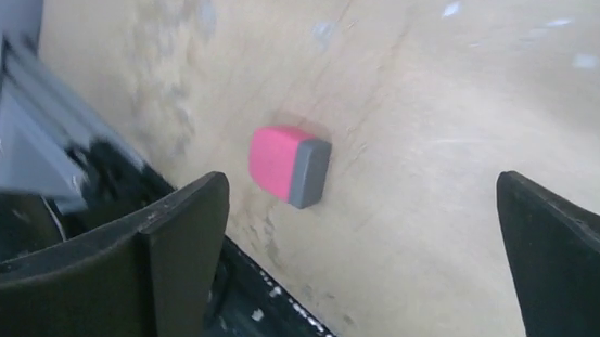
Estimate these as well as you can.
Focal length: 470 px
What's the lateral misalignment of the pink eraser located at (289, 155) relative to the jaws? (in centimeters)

Left by 5 centimeters.

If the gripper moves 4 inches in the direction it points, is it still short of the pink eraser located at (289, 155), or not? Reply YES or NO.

NO.

